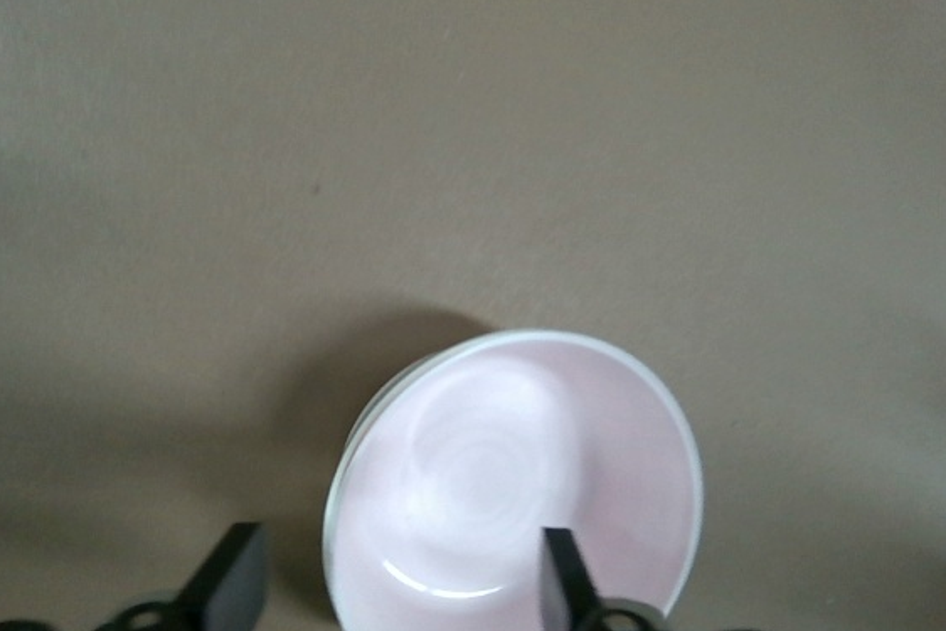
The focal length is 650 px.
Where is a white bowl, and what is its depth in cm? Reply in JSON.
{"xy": [510, 434], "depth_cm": 22.4}
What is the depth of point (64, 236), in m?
0.189
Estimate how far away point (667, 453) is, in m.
0.214
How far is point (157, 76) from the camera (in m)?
0.192
